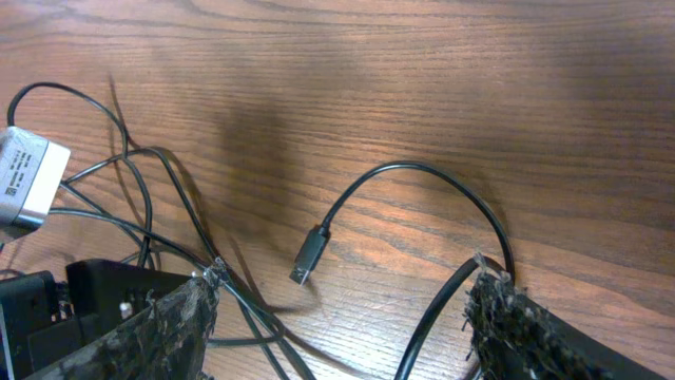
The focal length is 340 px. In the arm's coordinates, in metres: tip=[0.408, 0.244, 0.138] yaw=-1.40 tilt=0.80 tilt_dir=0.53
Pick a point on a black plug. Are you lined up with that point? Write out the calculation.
Black plug: pixel (308, 258)
Going straight down, the gripper lands at: (408, 306)
Offset right in the image ~ -0.068 m
Offset up in the image ~ 0.032 m
Image right, in the arm's axes = (cos(yaw), sin(yaw)) = (cos(-1.40), sin(-1.40)) = (0.170, -0.985)
Image up, in the arm's axes = (-sin(yaw), cos(yaw)) = (0.985, 0.170)
Move = offset right * image right + offset up * image up = -0.068 * (0.170, -0.985) + 0.032 * (0.985, 0.170) = (0.020, 0.072) m
Target = tip + move = (0.408, 0.244) + (0.020, 0.072) = (0.428, 0.316) m
Distance to move = sqrt(0.020**2 + 0.072**2) = 0.075 m
Lined up (within 0.02 m)? 0.075 >= 0.02, so no
